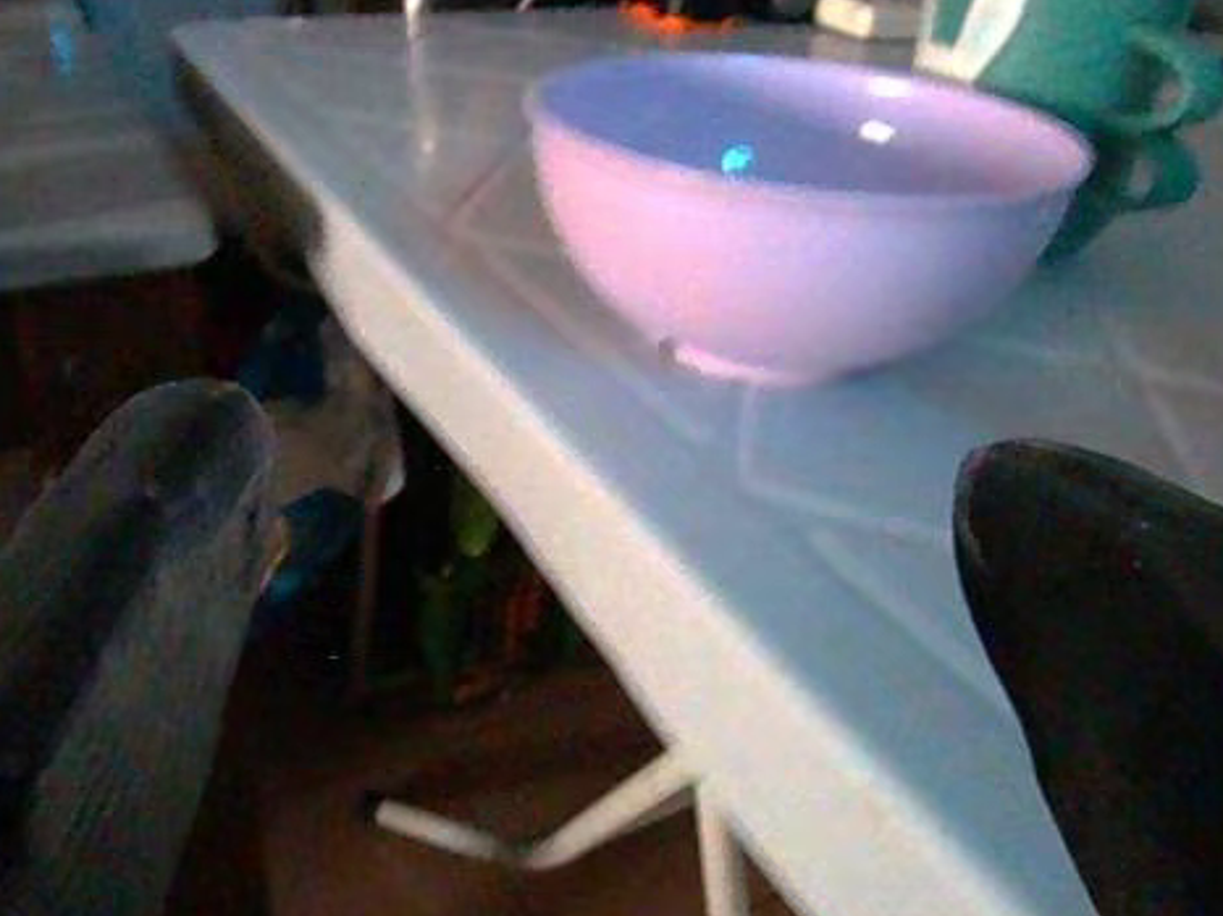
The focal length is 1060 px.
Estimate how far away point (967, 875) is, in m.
0.15
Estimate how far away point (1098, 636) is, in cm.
7.7
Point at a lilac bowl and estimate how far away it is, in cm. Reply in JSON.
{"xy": [791, 219], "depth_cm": 22.0}
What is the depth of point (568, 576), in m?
0.26
